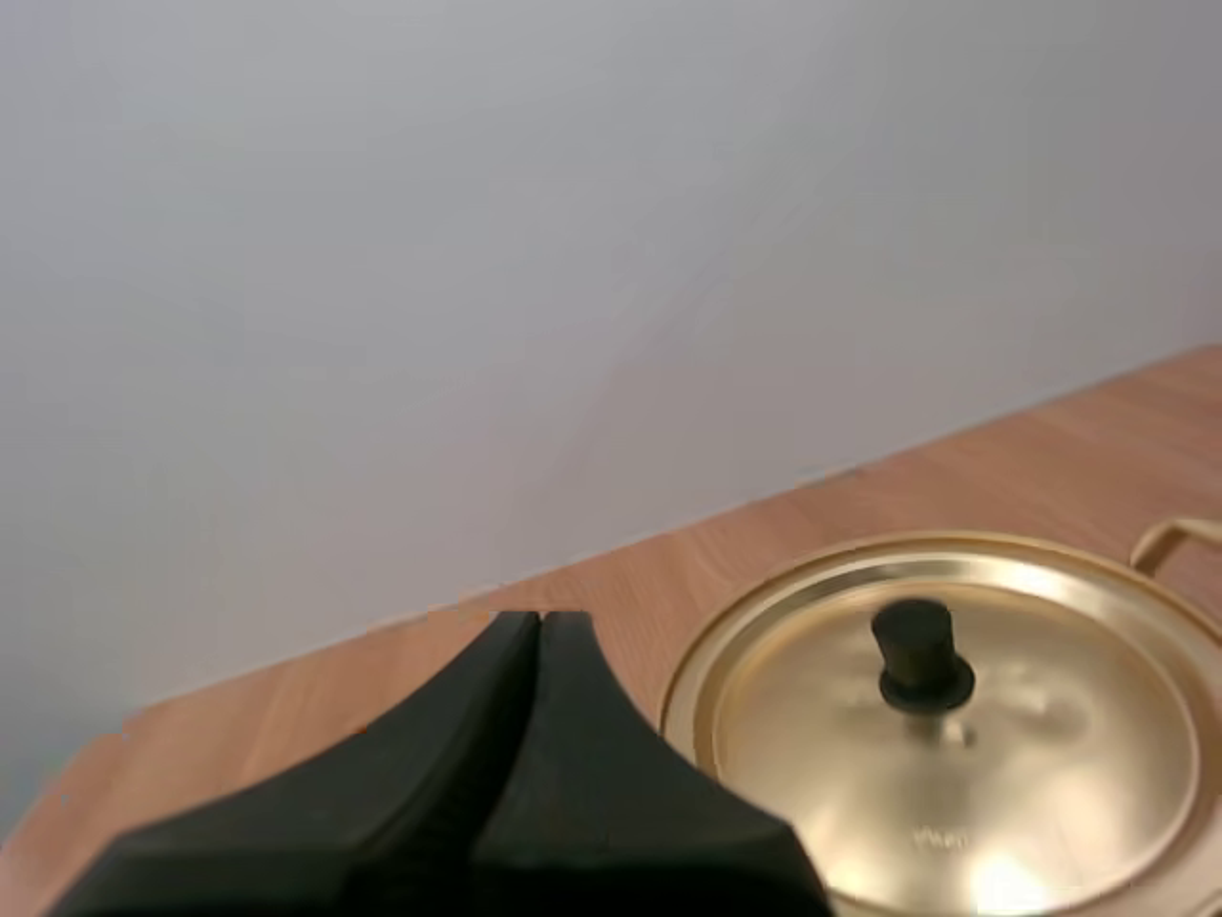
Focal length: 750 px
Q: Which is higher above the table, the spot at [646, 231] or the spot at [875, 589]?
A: spot at [646, 231]
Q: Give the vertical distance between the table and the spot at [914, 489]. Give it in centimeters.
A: 0.0
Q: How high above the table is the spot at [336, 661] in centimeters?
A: 0.0
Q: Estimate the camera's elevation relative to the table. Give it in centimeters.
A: 24.8
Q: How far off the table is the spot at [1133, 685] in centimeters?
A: 6.9
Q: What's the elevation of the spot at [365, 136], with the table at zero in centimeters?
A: 29.1
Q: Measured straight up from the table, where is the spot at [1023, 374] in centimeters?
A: 2.3
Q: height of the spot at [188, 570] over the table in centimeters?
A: 7.9
